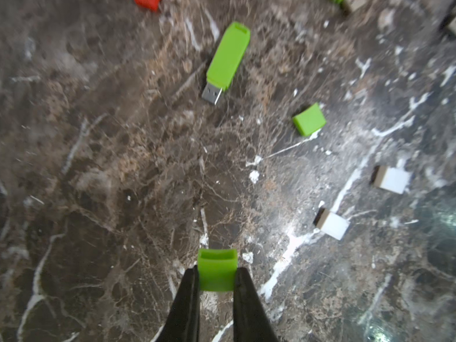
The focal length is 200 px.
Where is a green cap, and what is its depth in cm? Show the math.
Pixel: (216, 265)
Edge pixels: (198, 270), (235, 270)
Span in pixels = 235 − 198 = 37 px
Real span ≈ 1.7 cm
Distance = focal length × real span / span in pixels = 200 × 1.7 / 37 = 9.2 cm
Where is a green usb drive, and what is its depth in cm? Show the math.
Pixel: (227, 54)
Edge pixels: (213, 57), (237, 68)
Span in pixels = √((237 − 213)² + (68 − 57)²) = 26 px
Real span ≈ 1.9 cm
Distance = focal length × real span / span in pixels = 200 × 1.9 / 26 = 14.6 cm
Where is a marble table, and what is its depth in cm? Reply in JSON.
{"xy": [91, 175], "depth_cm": 16.3}
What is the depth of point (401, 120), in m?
0.150
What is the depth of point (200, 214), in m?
0.161
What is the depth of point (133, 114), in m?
0.157
